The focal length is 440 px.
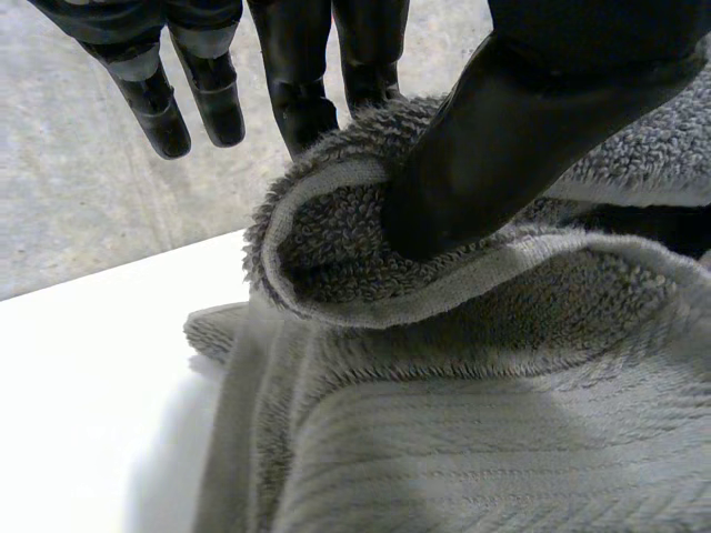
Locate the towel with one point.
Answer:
(444, 422)

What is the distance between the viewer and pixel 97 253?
552mm

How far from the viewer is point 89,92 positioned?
52.2cm

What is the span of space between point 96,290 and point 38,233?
0.341 ft

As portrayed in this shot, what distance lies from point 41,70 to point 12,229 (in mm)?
185

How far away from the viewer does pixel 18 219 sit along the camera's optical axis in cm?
50.3

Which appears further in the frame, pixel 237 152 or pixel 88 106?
pixel 237 152

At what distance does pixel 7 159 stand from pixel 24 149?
0.02 metres

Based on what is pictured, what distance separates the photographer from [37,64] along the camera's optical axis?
0.49 m

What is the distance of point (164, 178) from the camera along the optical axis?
0.58 metres

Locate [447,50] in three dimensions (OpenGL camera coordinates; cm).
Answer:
(17.0, 41.3, -81.4)

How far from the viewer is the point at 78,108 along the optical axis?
20.42 inches

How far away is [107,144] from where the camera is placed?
541mm

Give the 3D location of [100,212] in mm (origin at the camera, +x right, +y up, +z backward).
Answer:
(-324, 73, -547)

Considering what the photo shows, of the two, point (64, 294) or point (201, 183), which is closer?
point (64, 294)

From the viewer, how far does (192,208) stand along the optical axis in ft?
2.00
